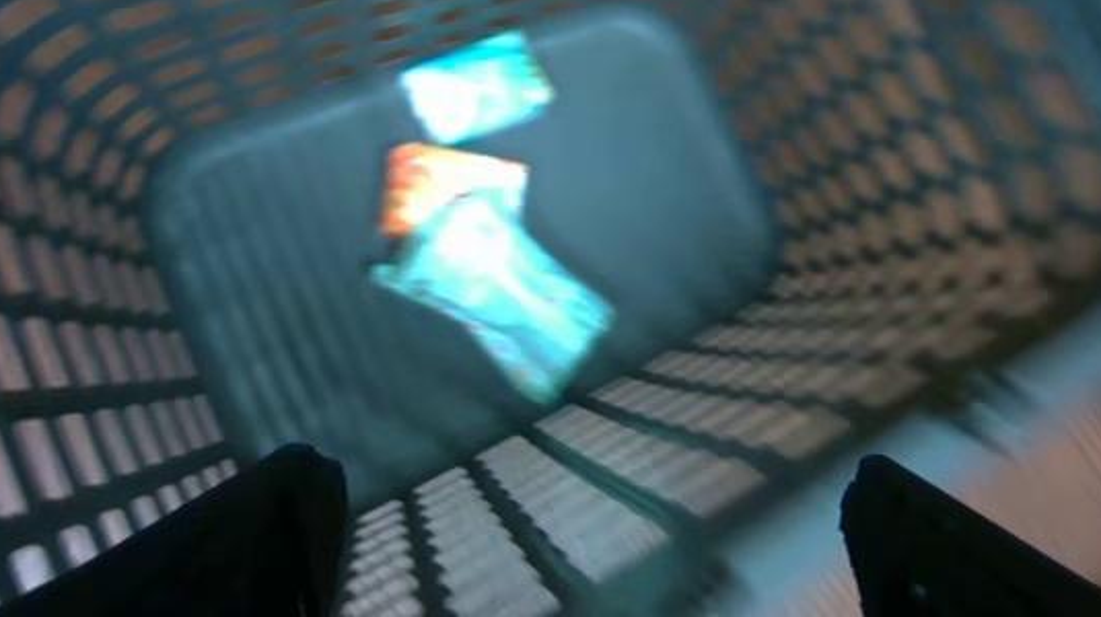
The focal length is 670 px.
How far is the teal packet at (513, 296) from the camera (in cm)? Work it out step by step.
Physical size: about 11.8 cm
Edges: (422, 226), (587, 353)
Size in the image = sqrt((587 - 422)^2 + (353 - 226)^2) = 208 px
Depth = focal length * physical size / size in the image = 670 * 11.8 / 208 = 38.0 cm
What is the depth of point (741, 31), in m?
0.415
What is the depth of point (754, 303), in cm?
43.5
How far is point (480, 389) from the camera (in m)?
0.391
